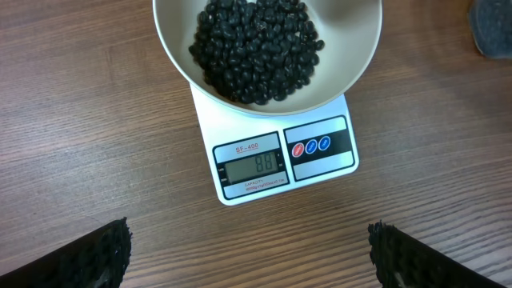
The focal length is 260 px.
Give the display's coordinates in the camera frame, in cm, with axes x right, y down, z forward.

-0.6, 2.3, 26.1

